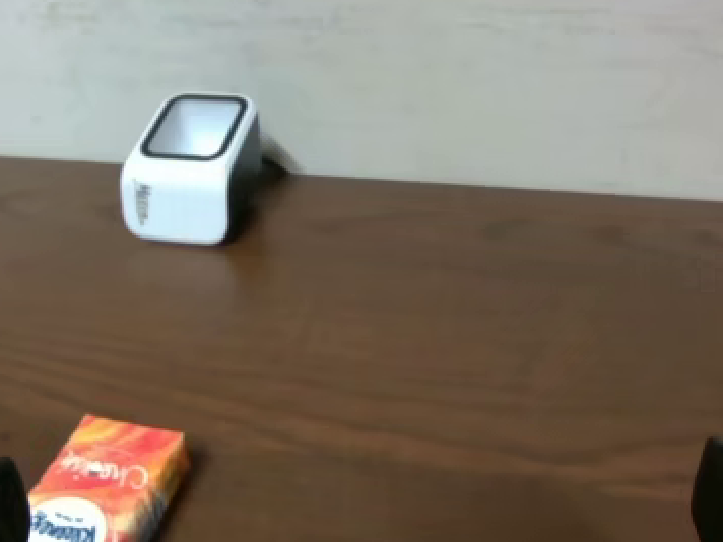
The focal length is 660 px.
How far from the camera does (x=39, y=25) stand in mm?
613

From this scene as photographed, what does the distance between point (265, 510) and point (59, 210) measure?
39.0 centimetres

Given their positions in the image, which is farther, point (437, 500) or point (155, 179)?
point (155, 179)

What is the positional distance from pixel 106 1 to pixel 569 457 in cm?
54.3

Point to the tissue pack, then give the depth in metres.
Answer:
[104,502], 0.266 metres

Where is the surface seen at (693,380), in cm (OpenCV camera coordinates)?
(18.7, 6.2, 37.4)

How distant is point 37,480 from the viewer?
315 mm

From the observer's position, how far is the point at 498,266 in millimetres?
486

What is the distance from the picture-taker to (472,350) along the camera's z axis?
0.399 metres

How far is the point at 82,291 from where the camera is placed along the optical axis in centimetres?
45.9

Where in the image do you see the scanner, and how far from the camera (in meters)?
[193, 169], 0.489 meters

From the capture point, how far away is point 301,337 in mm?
413

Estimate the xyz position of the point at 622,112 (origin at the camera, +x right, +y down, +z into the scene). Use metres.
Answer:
(0.219, -0.133, 0.554)

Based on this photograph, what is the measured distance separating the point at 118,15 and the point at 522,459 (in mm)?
519

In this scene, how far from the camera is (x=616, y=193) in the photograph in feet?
1.936

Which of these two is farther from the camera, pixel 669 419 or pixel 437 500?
pixel 669 419

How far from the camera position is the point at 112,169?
65.4 centimetres

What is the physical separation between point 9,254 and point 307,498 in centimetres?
34.2
